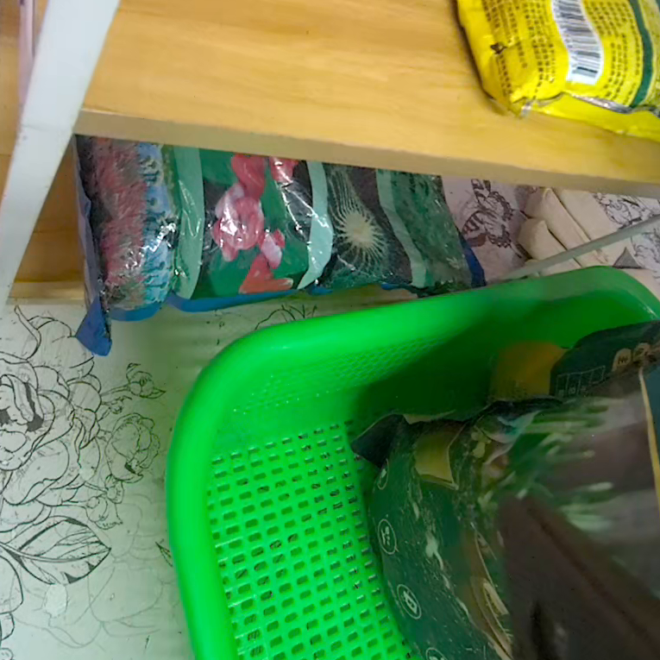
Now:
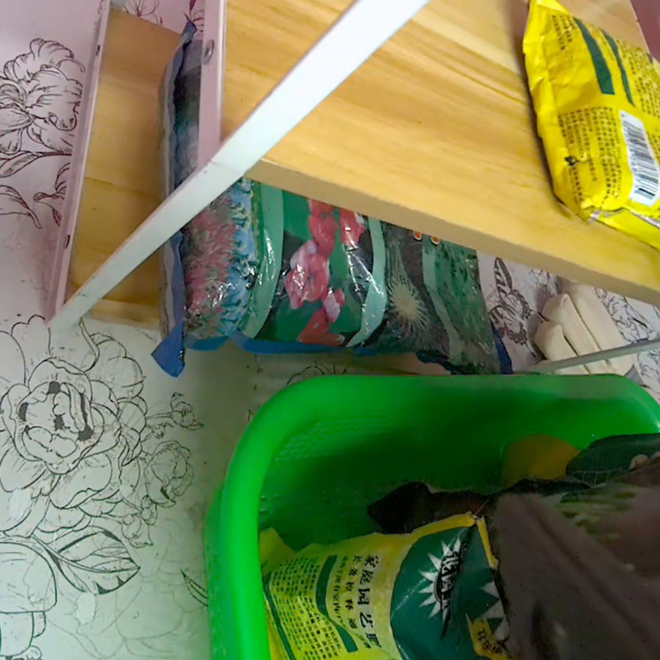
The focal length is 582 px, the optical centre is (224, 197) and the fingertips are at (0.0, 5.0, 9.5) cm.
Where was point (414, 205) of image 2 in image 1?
[301, 132]
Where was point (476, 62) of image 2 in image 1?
out of view
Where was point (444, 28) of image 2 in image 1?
out of view
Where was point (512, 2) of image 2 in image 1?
out of view
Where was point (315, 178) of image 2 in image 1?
[166, 121]
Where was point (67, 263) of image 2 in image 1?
out of view
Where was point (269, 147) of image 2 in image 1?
[84, 93]
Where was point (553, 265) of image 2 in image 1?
[486, 171]
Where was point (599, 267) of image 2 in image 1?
[541, 165]
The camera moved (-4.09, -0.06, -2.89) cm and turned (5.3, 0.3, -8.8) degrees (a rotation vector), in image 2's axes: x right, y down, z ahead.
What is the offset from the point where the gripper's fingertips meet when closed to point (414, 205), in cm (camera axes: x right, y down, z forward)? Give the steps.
In image 1: (301, 132)
Lens distortion: small
With the camera's turn undone = (301, 132) rotated by (-5.3, -0.3, 8.8) degrees = (302, 198)
Shift in x = 302 - 414 = -112 px
Pixels from centre = 302 - 224 = 78 px
Depth = (focal length · move right - pixels from centre · move ahead) / shift = (582 · (-4.09) - 78 · (-2.89)) / (-112) = (-2380.38 - (-225.42)) / (-112) = -2154.96 / (-112) = 19.2 cm
Right of the camera = (x - centre x) · depth / focal length = (414 - 224) · 19.2 / 582 = 6.3 cm
Down from the camera = (y - centre y) · depth / focal length = (205 - 197) · 19.2 / 582 = 0.3 cm
From the fingertips = (right, down, depth) - fingertips = (6.3, 0.3, 19.2) - (0.0, 5.0, 9.5) = (6.3, -4.7, 9.7) cm
Is that point where the fingertips would close? no
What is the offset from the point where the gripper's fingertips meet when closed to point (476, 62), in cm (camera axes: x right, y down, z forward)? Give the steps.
In image 1: out of view, so can't triangulate
Depth by eye ≈ 24.4 cm
Right of the camera ≈ 10.6 cm
Down from the camera ≈ -5.3 cm
From the fingertips = (right, down, depth) - fingertips = (10.6, -5.3, 24.4) - (0.0, 5.0, 9.5) = (10.6, -10.3, 14.9) cm
Is that point where the fingertips would close? no
